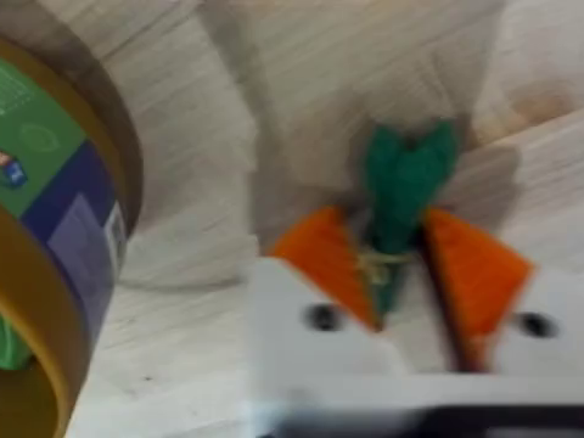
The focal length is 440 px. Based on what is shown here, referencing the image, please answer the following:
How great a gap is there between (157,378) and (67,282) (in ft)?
0.486

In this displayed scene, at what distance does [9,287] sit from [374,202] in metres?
0.144

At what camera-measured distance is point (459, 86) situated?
0.554ft

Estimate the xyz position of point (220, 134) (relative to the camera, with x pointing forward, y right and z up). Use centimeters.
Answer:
(17.7, -2.9, 3.4)

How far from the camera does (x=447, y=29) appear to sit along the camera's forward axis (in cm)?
15.9

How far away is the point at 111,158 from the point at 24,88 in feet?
0.129

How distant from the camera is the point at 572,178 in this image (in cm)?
18.8

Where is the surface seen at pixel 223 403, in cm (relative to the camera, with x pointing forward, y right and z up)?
(25.8, -4.1, -10.9)

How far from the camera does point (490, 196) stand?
192 mm

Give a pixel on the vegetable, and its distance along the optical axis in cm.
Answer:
(405, 181), 18.7 cm

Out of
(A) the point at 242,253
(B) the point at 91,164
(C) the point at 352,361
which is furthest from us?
(A) the point at 242,253

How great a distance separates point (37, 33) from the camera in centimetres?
15.7

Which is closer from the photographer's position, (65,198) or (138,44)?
(65,198)

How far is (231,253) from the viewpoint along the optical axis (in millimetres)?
206

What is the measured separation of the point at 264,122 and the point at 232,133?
14mm

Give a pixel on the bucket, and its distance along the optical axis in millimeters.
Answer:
(13, 260), 102 millimeters

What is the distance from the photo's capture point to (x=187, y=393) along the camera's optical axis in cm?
25.3

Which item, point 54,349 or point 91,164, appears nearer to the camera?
point 54,349

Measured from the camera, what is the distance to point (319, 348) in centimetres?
10.8
